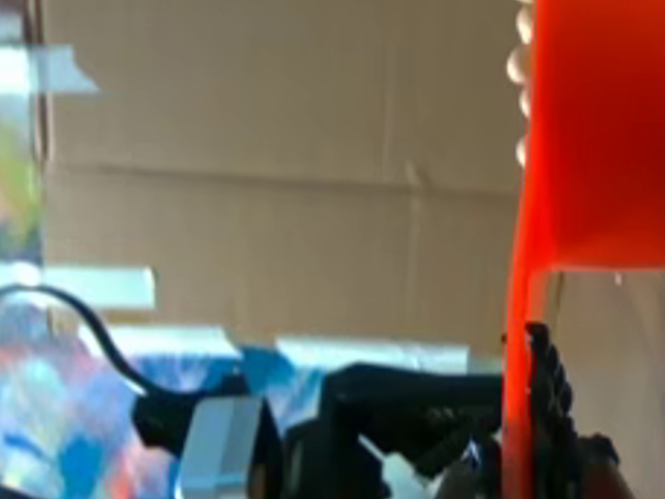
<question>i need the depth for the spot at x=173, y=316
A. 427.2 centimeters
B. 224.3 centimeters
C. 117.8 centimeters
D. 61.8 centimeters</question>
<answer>C. 117.8 centimeters</answer>
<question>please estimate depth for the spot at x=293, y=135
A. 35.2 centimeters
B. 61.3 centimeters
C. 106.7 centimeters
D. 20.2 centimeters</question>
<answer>C. 106.7 centimeters</answer>
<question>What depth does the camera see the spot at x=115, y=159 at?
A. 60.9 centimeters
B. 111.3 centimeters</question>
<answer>B. 111.3 centimeters</answer>
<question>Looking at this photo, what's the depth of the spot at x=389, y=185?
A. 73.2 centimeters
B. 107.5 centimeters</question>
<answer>B. 107.5 centimeters</answer>
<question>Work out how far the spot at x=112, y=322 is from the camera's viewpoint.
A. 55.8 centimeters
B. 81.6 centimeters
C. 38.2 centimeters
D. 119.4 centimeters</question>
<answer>D. 119.4 centimeters</answer>
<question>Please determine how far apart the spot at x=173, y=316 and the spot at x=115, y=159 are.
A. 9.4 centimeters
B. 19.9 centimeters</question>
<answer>B. 19.9 centimeters</answer>
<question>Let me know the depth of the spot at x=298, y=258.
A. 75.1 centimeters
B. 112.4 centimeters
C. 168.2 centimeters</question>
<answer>B. 112.4 centimeters</answer>
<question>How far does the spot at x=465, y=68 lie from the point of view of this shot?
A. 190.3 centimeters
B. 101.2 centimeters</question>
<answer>B. 101.2 centimeters</answer>
